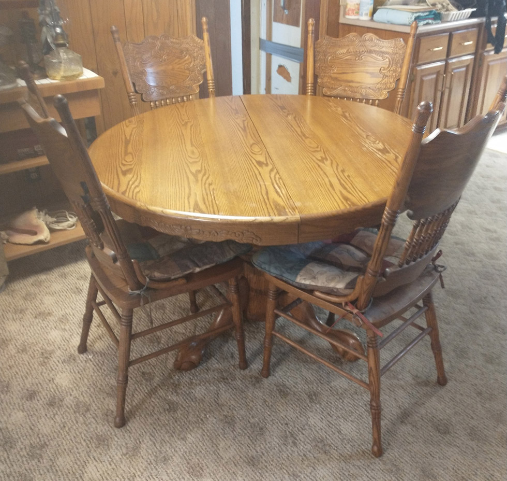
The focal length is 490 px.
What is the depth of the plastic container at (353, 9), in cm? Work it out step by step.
Edge pixels: (352, 0), (352, 18)
True size ≈ 12.2 cm
Size in pixels = 18 − 0 = 18 px
Depth = focal length × true size / size in pixels = 490 × 12.2 / 18 = 332.1 cm
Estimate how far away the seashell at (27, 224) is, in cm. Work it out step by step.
Edge pixels: (0, 233), (50, 233)
True size ≈ 23.7 cm
Size in pixels = 50 − 0 = 50 px
Depth = focal length × true size / size in pixels = 490 × 23.7 / 50 = 232.3 cm
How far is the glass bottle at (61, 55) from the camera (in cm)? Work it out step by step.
Edge pixels: (60, 28), (60, 80)
True size ≈ 22.6 cm
Size in pixels = 80 − 28 = 52 px
Depth = focal length × true size / size in pixels = 490 × 22.6 / 52 = 213.0 cm
